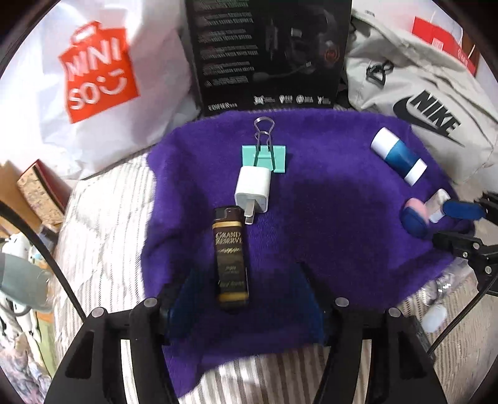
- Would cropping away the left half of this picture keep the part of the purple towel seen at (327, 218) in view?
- Yes.
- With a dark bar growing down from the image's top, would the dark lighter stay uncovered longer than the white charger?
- Yes.
